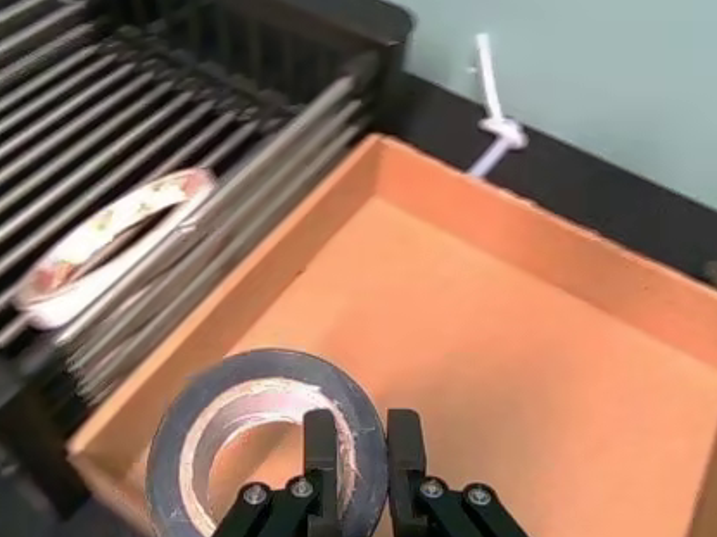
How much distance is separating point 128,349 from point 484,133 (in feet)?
0.809

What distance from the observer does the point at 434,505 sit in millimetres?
156

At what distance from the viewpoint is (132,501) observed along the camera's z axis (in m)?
0.223

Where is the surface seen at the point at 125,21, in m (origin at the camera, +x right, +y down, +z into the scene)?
(-0.148, -0.157, 0.417)

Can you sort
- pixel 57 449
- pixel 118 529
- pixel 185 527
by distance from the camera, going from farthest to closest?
pixel 118 529 > pixel 57 449 > pixel 185 527

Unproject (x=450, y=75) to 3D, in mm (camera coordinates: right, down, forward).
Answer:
(58, -124, 428)

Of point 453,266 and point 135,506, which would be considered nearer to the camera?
point 135,506

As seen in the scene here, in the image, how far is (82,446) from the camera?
0.750 feet

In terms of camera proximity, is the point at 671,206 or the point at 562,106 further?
the point at 562,106

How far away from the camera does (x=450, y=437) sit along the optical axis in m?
0.279

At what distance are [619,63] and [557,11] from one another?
0.141 feet

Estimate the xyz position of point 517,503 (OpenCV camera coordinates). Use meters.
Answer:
(0.060, 0.089, 0.265)

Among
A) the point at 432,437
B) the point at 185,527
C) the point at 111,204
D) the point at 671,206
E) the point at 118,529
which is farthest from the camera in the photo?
the point at 671,206

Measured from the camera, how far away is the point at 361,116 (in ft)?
1.072

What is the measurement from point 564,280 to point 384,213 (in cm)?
9.5

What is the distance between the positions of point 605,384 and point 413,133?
17.8cm

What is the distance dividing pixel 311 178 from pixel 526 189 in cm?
12.7

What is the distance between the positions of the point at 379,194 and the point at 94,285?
0.165 metres

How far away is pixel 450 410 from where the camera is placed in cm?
28.7

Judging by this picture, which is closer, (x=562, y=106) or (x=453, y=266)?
(x=453, y=266)

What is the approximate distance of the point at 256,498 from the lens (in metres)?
0.155

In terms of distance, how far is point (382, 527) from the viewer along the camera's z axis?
10.12 inches

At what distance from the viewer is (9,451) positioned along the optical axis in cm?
19.9
